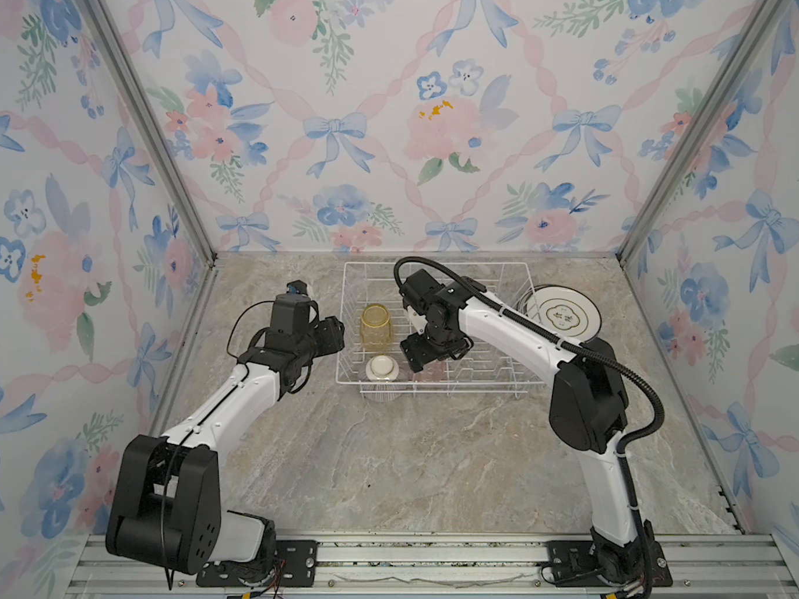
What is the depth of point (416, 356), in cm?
83.0
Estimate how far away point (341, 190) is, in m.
1.104
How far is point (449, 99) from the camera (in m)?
0.932
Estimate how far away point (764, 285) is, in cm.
80.1
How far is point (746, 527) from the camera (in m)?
0.839
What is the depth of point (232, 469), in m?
0.860
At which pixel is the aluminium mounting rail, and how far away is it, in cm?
(743, 566), 76.9 cm
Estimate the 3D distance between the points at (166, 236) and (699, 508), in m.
1.275
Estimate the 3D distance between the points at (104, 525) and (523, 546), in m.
0.788
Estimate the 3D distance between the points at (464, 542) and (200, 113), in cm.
102.0
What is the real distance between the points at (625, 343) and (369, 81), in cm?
84.2
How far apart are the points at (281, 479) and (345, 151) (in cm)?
72.9
